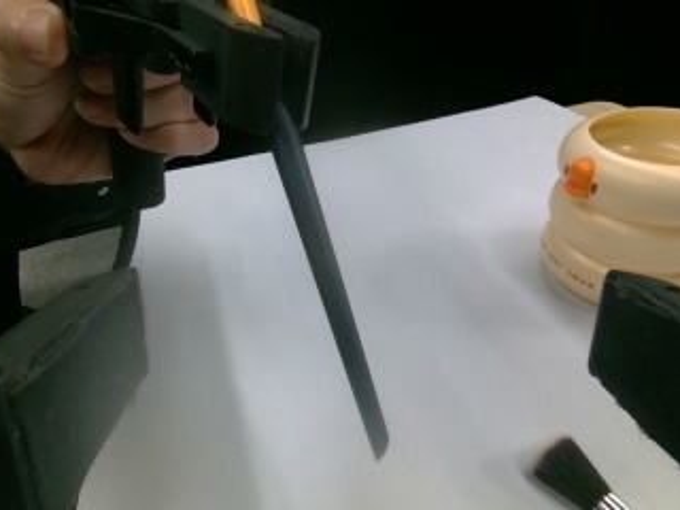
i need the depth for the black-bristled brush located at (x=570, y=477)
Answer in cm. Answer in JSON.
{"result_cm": 20.3}
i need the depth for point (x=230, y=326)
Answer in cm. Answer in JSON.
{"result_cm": 31.6}
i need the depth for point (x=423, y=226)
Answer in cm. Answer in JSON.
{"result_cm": 38.7}
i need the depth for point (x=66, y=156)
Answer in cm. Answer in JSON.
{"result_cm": 21.6}
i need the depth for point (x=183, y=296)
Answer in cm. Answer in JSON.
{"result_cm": 34.5}
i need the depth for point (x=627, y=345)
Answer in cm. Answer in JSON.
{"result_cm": 8.1}
